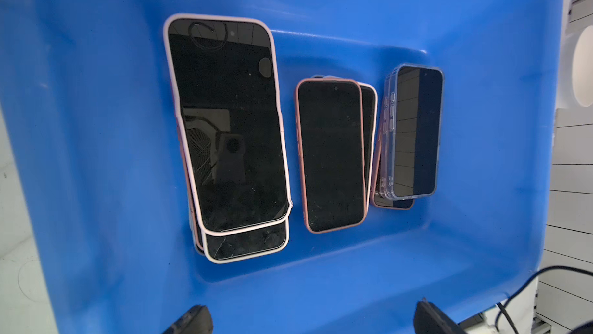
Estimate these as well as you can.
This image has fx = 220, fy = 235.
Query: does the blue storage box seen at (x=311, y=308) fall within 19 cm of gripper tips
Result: Yes.
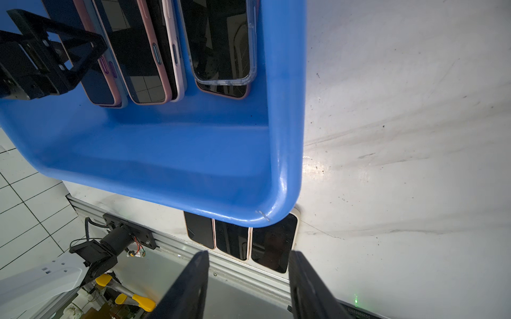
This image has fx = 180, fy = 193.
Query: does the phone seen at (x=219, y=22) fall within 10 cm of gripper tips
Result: No.
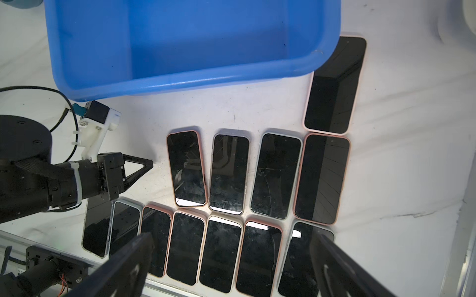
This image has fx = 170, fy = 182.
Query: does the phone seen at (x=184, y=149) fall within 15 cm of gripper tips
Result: No.
